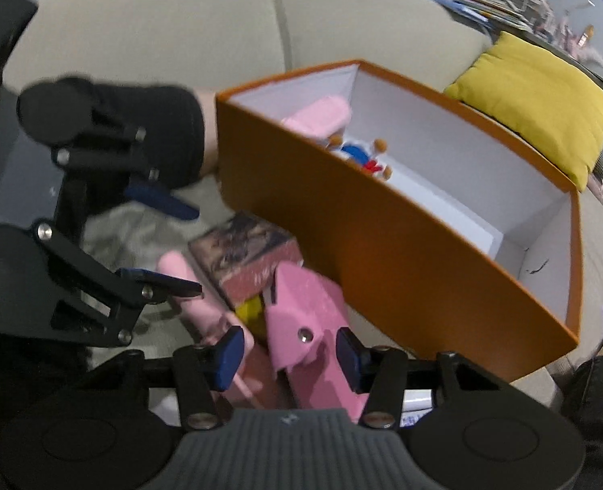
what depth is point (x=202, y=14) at Its depth is about 29.9 centimeters.
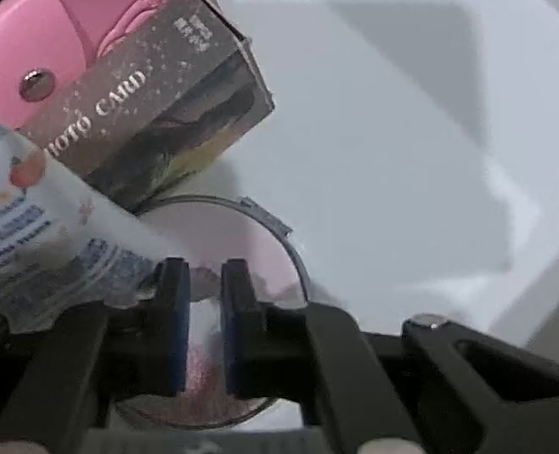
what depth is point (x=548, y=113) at Its depth is about 20.7 centimeters.
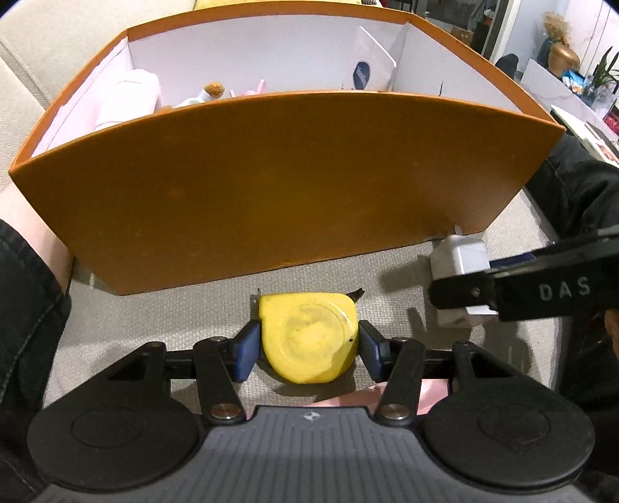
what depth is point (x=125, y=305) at Its depth is about 15.6 centimeters.
